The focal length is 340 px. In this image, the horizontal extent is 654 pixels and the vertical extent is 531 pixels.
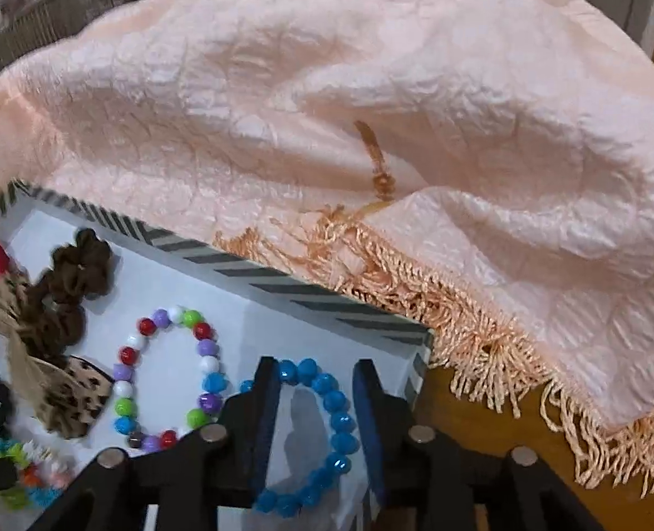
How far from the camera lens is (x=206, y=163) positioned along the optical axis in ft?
0.703

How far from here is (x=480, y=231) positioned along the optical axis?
0.528 feet

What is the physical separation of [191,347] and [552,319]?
18.8 centimetres

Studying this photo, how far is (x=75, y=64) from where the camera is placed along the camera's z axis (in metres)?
0.158

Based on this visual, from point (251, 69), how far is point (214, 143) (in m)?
0.050

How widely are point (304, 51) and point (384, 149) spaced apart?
75 mm

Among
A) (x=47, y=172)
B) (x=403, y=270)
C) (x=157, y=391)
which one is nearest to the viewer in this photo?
(x=157, y=391)

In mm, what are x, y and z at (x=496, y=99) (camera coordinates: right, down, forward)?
(67, -66, 112)

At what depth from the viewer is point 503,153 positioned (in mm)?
127

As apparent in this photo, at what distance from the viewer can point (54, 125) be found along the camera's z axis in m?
0.225

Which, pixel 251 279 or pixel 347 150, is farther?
pixel 347 150

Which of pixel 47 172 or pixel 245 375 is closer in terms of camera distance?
pixel 245 375

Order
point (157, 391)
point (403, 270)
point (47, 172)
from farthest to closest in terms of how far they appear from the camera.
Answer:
point (47, 172) → point (403, 270) → point (157, 391)

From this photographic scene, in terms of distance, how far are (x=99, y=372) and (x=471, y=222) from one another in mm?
204

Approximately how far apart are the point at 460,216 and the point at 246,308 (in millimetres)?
120

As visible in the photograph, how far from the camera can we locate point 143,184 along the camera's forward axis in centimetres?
22.7

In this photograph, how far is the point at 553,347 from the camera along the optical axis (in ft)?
0.494

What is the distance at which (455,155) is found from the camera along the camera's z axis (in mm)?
148

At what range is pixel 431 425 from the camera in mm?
141

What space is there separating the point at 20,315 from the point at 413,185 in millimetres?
246

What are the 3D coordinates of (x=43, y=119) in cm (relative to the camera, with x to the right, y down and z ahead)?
(-27.0, -14.6, 22.0)

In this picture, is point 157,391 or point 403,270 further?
point 403,270

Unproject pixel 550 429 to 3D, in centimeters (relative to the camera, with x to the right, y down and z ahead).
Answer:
(11.7, 8.3, 13.4)
